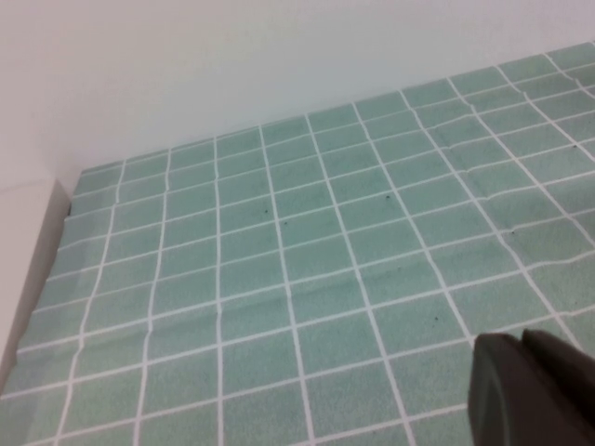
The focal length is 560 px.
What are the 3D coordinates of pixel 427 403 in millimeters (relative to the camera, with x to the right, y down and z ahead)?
(67, 93, 301)

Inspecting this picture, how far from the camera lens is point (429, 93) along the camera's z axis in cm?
56.4

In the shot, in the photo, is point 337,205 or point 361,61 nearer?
point 337,205

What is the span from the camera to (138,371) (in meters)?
0.365

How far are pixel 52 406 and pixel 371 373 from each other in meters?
0.202

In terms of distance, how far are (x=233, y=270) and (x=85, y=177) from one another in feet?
0.810

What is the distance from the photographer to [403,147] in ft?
1.651

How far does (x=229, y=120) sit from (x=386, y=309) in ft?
0.993

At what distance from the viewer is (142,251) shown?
1.536 ft

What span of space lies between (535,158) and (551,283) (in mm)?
140

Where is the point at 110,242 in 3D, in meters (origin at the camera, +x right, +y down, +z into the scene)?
(-0.163, 0.012, 0.487)

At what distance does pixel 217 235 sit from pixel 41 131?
0.758 ft

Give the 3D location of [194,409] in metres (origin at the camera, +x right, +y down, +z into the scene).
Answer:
(-0.061, 0.106, 0.332)

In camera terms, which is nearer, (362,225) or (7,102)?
(362,225)

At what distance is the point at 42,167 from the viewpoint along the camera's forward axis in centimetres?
58.3

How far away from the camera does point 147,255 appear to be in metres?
0.461

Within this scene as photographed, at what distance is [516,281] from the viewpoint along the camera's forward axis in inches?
13.99

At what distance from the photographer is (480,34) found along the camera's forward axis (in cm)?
55.9

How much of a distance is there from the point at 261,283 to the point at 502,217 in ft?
0.583

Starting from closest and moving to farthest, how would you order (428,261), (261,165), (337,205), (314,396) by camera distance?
(314,396) < (428,261) < (337,205) < (261,165)

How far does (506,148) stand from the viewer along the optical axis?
1.543 feet

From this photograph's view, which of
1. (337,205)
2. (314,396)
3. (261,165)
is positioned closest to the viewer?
(314,396)

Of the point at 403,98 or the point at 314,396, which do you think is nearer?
the point at 314,396
